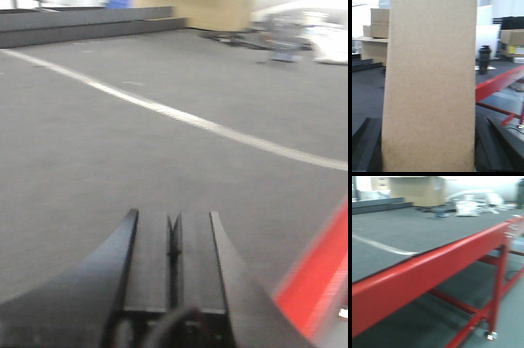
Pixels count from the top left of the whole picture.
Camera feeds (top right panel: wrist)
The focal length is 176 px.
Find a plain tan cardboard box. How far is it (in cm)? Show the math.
Location: (429, 89)
Edge pixels: (385, 85), (474, 86)
Apparent size = √((474 - 385)² + (86 - 85)²) = 89 px
True size ≈ 4.9 cm
Distance from the camera = focal length · true size / apparent size = 176 · 4.9 / 89 = 9.7 cm
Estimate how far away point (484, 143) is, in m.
0.09
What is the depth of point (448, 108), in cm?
9.5
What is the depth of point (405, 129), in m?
0.10
